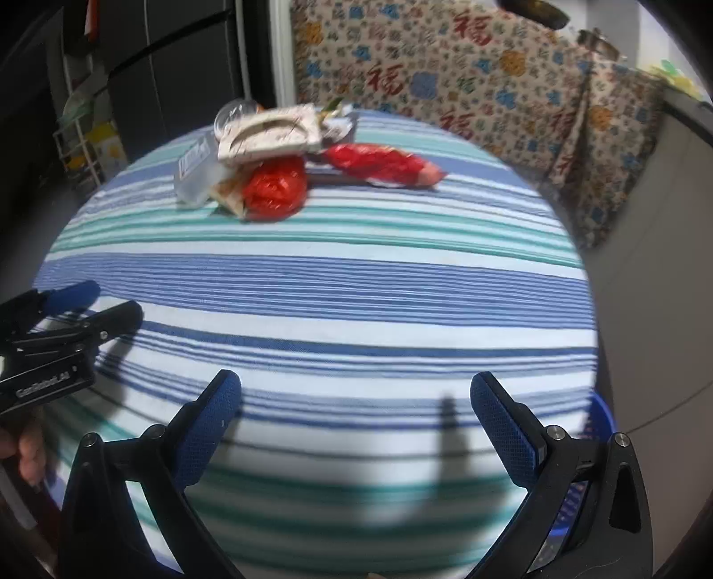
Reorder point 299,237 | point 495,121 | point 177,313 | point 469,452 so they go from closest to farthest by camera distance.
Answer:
point 469,452
point 177,313
point 299,237
point 495,121

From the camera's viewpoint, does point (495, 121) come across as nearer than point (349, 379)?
No

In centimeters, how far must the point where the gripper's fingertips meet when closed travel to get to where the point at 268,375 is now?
4.8

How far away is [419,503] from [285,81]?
3.438ft

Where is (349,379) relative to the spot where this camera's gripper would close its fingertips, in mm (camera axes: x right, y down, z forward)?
(-3, 8, 10)

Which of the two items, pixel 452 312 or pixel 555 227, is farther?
pixel 555 227

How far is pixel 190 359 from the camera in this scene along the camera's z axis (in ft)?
0.457

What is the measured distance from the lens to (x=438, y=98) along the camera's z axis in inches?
26.92

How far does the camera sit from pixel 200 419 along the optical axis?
7.6cm

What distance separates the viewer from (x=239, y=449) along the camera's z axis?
112 millimetres

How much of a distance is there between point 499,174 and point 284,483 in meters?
0.400

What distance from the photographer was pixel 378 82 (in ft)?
2.257

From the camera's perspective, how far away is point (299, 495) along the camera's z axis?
0.101 meters

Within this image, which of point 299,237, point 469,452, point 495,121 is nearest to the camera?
point 469,452

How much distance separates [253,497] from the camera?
3.86 inches

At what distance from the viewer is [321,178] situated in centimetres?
26.8

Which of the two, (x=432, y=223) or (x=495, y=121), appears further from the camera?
(x=495, y=121)

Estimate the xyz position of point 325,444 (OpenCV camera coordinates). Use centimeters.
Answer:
(-1.4, 7.2, 11.8)

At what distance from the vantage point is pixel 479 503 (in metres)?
0.097

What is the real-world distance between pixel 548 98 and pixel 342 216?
0.917 m

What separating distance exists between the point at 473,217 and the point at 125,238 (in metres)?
0.357

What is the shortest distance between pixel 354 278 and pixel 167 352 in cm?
13.2

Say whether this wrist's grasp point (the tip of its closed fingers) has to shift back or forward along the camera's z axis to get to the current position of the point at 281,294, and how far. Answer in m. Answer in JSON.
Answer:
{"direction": "forward", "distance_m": 0.043}

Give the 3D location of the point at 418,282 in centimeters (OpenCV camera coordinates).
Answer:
(4.4, -0.8, 18.3)

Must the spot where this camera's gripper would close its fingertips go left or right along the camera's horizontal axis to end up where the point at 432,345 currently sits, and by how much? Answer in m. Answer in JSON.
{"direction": "right", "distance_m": 0.045}

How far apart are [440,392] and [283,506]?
3.94 inches

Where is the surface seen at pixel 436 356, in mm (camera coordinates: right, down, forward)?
(47, 36, 149)
